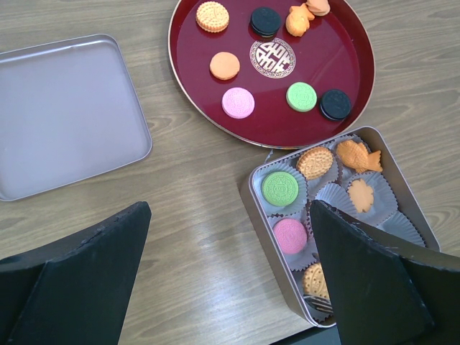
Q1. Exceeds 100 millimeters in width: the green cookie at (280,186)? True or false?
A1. false

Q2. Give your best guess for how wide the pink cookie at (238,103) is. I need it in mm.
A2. 43

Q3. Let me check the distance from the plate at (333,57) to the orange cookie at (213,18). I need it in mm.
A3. 190

